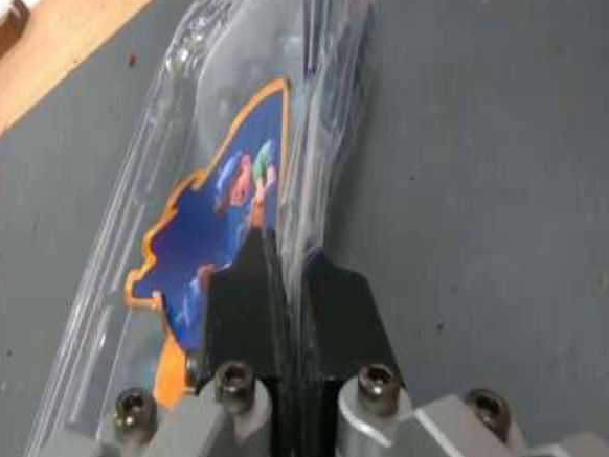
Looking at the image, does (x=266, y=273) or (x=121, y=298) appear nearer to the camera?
(x=266, y=273)

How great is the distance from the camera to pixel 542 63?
0.159 m

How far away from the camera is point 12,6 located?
541 mm

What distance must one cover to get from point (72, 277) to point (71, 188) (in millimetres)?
63

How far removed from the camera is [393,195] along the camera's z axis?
163mm

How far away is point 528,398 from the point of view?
0.385 ft

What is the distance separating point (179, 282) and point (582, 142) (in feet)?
0.379

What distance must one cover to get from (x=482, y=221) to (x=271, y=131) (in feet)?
0.205

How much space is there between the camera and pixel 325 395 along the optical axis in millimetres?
92

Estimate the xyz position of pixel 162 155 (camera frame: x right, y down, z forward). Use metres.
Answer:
(-0.070, -0.027, 0.242)

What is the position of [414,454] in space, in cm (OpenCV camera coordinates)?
(1.6, 2.5, 7.8)

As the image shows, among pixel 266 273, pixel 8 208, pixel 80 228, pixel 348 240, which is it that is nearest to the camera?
pixel 266 273

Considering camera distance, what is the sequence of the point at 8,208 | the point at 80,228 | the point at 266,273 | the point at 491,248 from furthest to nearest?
the point at 8,208 → the point at 80,228 → the point at 491,248 → the point at 266,273

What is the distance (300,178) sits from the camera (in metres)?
0.141

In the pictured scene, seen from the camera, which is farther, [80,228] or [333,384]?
[80,228]

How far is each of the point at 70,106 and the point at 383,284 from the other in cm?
28.1

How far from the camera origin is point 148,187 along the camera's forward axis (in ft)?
0.775

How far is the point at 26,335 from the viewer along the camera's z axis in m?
0.234

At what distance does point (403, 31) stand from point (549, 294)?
0.099 meters

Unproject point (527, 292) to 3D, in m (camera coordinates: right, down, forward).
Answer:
(0.052, 0.012, 0.128)

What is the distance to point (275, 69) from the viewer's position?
0.174 metres

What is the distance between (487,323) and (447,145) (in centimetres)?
4.8
